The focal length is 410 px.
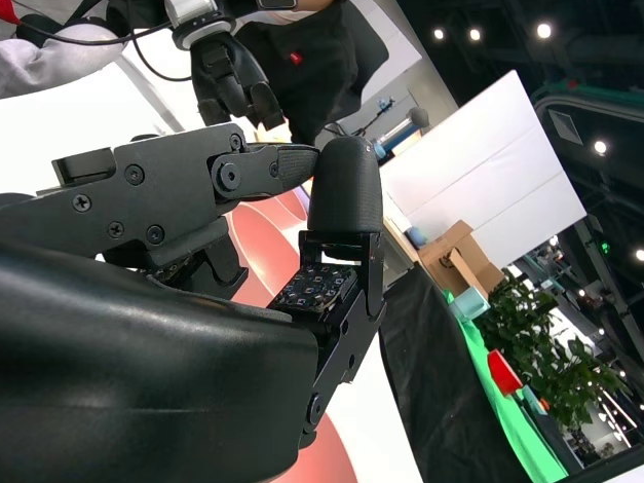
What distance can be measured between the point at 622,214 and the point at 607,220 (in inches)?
11.78

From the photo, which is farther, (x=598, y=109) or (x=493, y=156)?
(x=598, y=109)

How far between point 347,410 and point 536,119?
228.2cm

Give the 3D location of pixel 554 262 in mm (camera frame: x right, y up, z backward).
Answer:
(2708, -245, -4666)

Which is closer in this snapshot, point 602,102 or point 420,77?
point 602,102

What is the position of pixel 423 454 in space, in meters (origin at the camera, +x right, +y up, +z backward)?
(0.208, -0.437, -0.821)

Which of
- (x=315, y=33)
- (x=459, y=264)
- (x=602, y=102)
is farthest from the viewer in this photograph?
(x=602, y=102)

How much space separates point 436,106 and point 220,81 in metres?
4.70

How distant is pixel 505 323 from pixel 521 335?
165mm

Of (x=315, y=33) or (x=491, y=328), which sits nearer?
(x=315, y=33)

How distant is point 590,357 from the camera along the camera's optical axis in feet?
10.90

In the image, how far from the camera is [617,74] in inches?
119.10

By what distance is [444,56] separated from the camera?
4.56m

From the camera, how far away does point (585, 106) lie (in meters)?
3.25

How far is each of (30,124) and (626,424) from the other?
19.322ft

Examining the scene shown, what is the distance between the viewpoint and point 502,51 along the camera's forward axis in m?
4.09

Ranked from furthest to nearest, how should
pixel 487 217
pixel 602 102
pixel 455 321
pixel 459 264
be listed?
1. pixel 602 102
2. pixel 487 217
3. pixel 459 264
4. pixel 455 321

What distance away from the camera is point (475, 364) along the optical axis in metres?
0.91

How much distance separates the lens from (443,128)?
2196 mm

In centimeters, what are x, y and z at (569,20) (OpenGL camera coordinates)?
(193.5, 173.3, -311.5)

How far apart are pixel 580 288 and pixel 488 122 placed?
355.3 cm

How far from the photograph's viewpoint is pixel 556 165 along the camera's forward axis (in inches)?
90.25

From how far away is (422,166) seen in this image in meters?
2.24
